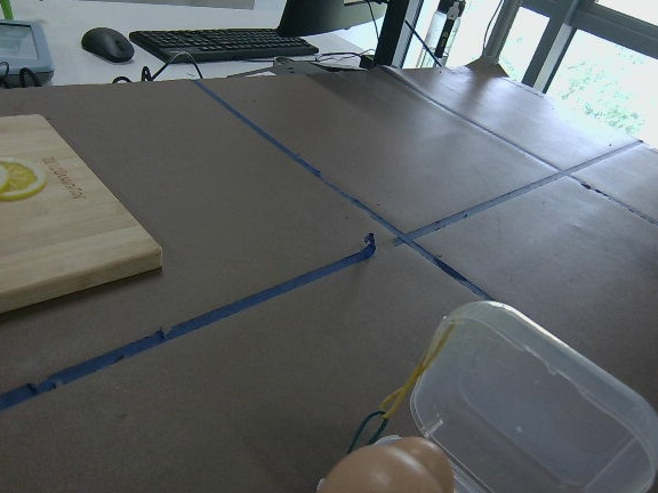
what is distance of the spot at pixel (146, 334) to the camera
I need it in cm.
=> 35.4 cm
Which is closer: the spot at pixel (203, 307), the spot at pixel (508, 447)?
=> the spot at pixel (508, 447)
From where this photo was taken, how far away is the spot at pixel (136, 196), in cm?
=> 48.2 cm
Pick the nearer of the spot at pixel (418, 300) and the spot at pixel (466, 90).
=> the spot at pixel (418, 300)
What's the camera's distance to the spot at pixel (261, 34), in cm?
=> 130.2 cm
